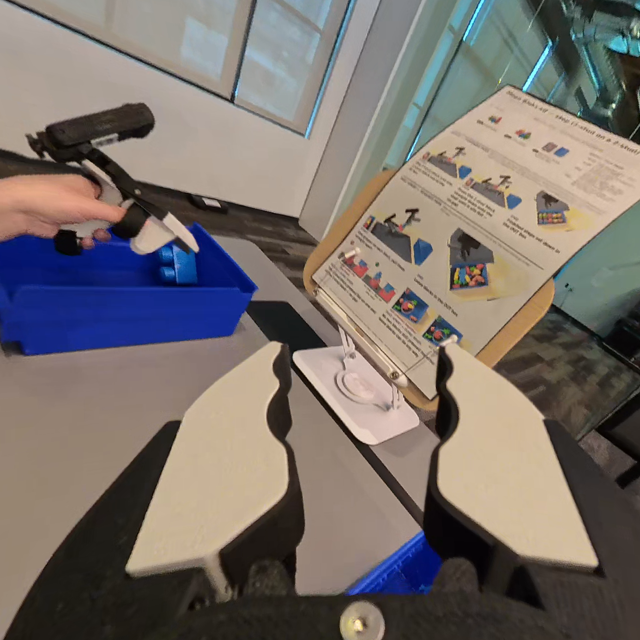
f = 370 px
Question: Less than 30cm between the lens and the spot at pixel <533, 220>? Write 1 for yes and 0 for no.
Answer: 0

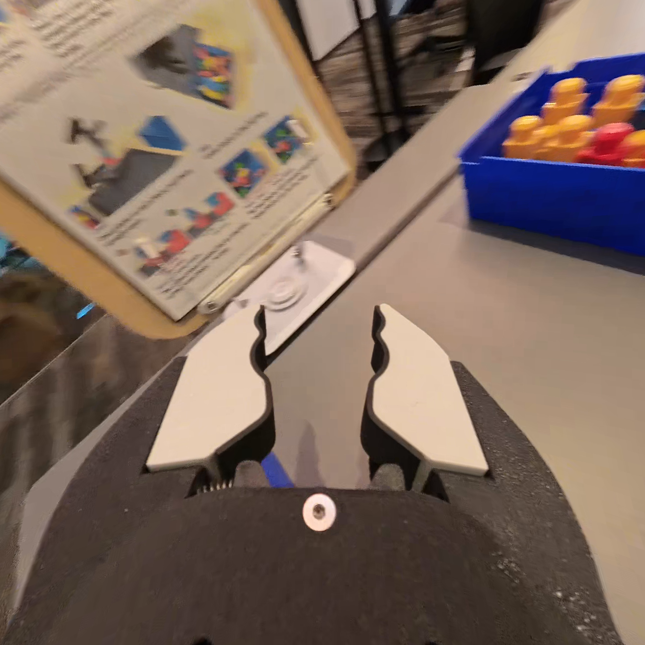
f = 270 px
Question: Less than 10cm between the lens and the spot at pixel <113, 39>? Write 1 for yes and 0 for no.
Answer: 0

